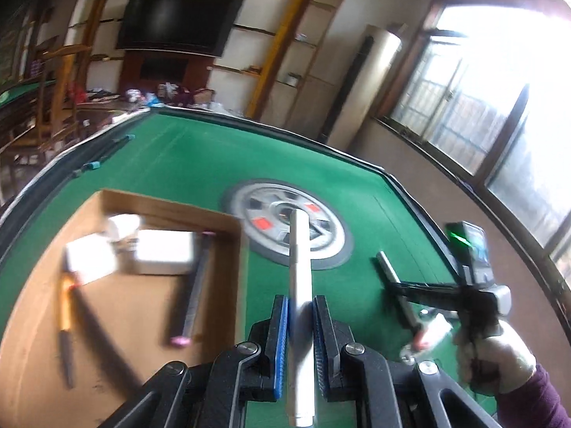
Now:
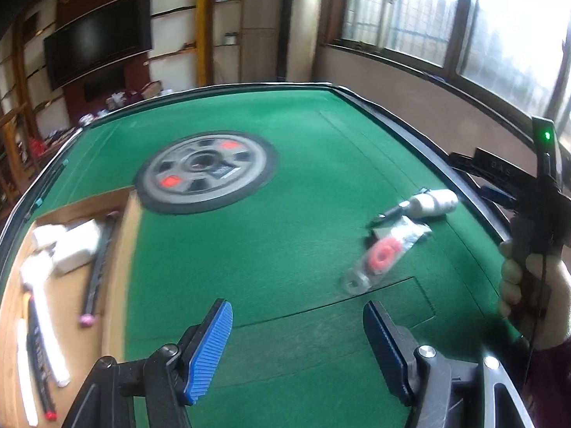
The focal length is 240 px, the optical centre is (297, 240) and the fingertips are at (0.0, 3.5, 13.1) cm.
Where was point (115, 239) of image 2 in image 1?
[215, 264]
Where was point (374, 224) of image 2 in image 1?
[420, 317]
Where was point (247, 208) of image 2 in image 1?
[332, 279]
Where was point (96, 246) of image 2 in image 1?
[193, 262]
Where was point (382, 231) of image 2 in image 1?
[424, 322]
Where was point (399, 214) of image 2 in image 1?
[436, 315]
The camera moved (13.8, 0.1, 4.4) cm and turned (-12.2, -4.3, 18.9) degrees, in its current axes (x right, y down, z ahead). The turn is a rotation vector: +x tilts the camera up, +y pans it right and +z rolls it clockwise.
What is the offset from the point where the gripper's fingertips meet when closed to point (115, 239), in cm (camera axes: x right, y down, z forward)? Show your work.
In image 1: (215, 264)
Lens distortion: too large to triangulate
Depth by eye ~ 22.5 cm
Right of the camera ~ -21.5 cm
Down from the camera ~ -0.1 cm
From the fingertips = (right, down, depth) - fingertips = (-21.5, -0.1, 22.5) - (0.0, 3.5, 13.1) = (-21.5, -3.6, 9.4) cm
Is that point where the fingertips would close? no
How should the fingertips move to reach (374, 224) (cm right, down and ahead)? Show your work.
In image 1: (420, 317)
Lens distortion: too large to triangulate
Depth by eye ~ 27.9 cm
Right of the camera ~ 9.4 cm
Down from the camera ~ -1.8 cm
From the fingertips = (right, down, depth) - fingertips = (9.4, -1.8, 27.9) - (0.0, 3.5, 13.1) = (9.4, -5.3, 14.8) cm
Is that point where the fingertips would close? no
